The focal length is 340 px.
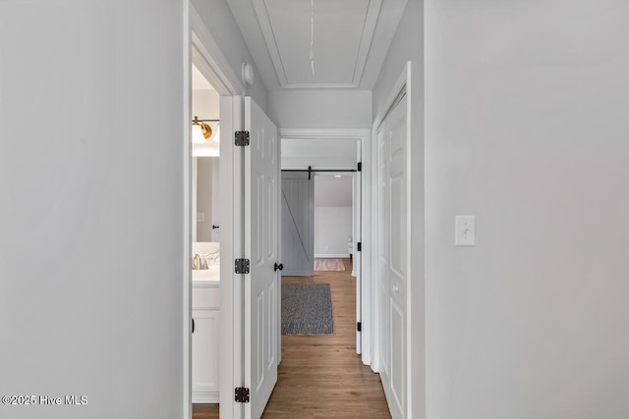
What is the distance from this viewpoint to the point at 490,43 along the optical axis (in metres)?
1.46

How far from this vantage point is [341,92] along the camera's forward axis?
9.86 feet

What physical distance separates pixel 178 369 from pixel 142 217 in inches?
23.1

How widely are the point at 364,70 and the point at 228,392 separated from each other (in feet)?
7.79

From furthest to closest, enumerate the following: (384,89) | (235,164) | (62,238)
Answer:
(384,89), (235,164), (62,238)

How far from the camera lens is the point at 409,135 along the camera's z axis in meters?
1.69

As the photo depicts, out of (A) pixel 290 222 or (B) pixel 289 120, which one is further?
(A) pixel 290 222

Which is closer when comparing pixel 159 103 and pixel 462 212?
pixel 159 103

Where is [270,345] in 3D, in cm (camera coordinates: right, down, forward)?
(-33, 104, 257)

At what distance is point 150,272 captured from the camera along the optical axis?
0.99 meters

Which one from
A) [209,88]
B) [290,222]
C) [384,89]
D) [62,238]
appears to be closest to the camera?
[62,238]

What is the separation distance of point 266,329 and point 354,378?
91 centimetres

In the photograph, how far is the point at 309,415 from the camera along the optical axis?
2.26m

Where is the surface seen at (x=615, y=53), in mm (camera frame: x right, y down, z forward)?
(1305, -677, 1461)

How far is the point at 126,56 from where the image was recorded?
33.9 inches

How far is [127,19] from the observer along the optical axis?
2.84 feet

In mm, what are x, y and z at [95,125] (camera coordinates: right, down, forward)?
(-487, -188, 750)

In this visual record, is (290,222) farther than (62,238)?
Yes

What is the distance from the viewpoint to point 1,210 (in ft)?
1.77

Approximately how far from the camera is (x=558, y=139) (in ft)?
4.79

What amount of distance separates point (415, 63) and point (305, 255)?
18.8 ft

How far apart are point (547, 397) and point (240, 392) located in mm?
1541

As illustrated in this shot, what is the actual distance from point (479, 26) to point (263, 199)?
155 centimetres
